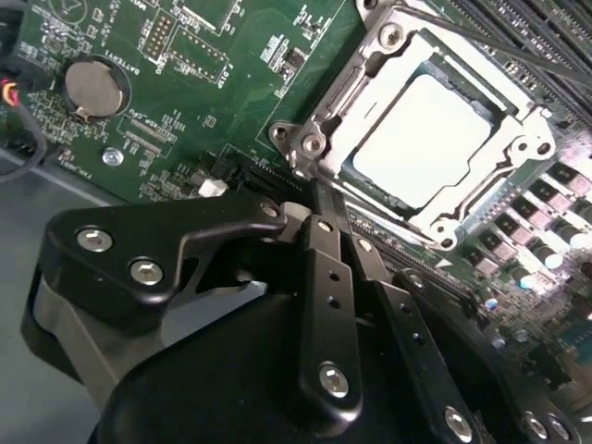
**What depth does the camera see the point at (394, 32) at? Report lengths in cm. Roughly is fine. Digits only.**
13

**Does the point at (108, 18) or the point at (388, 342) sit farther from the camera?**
point at (108, 18)

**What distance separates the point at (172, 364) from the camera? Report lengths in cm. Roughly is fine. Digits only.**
6

